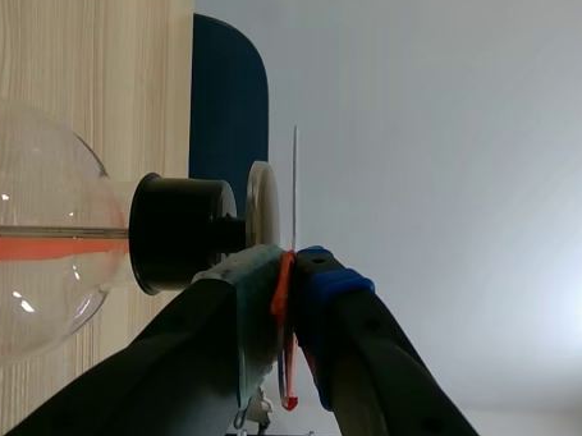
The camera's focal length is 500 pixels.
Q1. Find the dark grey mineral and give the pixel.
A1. I'd need a view that shows the dark grey mineral, and this one doesn't.

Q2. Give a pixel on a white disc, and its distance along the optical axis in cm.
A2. (x=262, y=209), 14.8cm

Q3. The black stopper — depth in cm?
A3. 15.0cm

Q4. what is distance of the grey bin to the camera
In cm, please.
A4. There isn't a grey bin in this view.

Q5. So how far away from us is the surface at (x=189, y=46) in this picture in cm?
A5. 57.1cm

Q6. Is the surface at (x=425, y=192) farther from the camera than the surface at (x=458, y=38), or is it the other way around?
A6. the surface at (x=425, y=192)

